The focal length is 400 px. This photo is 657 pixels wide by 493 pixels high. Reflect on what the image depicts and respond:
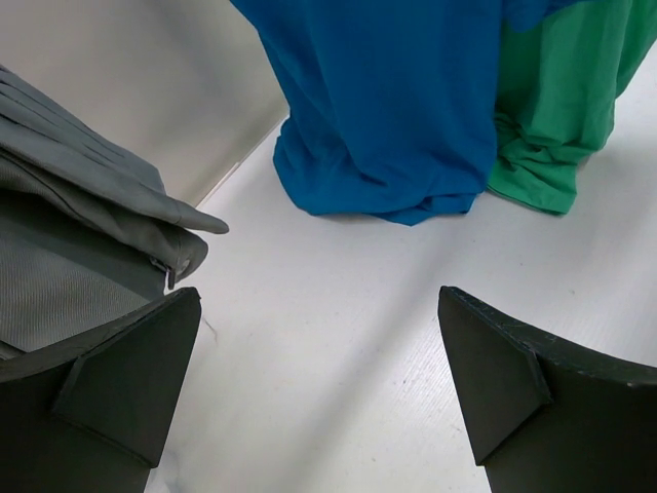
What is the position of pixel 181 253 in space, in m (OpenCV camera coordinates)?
(-0.104, 0.001, 0.277)

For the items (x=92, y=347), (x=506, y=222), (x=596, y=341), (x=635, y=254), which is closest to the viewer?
(x=92, y=347)

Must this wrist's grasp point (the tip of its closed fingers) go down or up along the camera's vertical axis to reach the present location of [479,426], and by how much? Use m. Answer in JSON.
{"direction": "down", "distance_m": 0.032}

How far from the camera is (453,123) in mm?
480

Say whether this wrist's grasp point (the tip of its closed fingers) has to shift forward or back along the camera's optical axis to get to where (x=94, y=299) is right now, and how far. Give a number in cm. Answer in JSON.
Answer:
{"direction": "forward", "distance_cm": 4.4}

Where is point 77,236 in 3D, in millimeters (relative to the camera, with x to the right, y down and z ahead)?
(-141, -9, 220)

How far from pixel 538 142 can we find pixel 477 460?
0.491 m

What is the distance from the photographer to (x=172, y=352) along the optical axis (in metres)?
0.127

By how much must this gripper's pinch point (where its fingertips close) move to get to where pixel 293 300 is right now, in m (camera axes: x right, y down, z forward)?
(-0.046, 0.049, 0.397)

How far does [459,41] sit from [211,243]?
45.8 cm

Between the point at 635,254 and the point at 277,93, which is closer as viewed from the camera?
the point at 635,254

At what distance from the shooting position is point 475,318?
11.1cm

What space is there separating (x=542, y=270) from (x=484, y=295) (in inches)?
2.81

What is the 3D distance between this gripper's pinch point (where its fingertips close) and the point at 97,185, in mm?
140

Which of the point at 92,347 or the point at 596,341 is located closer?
the point at 92,347

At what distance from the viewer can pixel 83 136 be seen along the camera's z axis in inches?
11.15

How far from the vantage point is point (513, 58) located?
48.8 cm

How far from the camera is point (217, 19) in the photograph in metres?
0.651

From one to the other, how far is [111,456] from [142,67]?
64.4 cm

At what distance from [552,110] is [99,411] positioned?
52.9 cm

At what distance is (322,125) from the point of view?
1.984 feet

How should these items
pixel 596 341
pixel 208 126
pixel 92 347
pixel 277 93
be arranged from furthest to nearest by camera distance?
1. pixel 277 93
2. pixel 208 126
3. pixel 596 341
4. pixel 92 347

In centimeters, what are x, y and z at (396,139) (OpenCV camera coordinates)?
(8.6, -14.9, 52.9)

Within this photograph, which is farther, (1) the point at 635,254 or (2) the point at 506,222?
(2) the point at 506,222

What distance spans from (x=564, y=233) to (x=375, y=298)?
237mm

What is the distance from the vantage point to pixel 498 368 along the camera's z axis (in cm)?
9.7

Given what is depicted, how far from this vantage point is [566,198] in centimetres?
48.7
